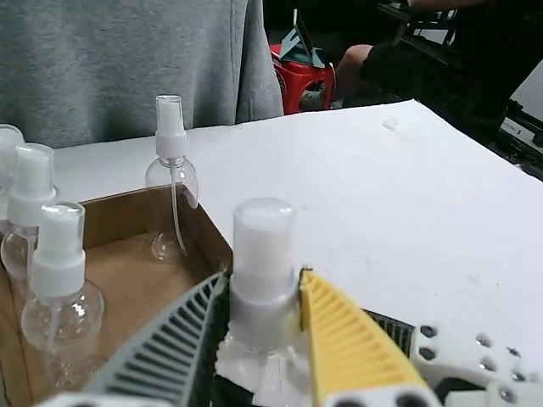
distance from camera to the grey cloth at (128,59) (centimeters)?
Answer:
~46.0 cm
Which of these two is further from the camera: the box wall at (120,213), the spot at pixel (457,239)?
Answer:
The spot at pixel (457,239)
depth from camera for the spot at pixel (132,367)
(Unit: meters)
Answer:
~0.086 m
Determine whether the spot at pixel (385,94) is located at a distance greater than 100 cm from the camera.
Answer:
Yes
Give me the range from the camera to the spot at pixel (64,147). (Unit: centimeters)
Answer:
~47.6 cm
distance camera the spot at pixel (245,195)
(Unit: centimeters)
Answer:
~44.2 cm
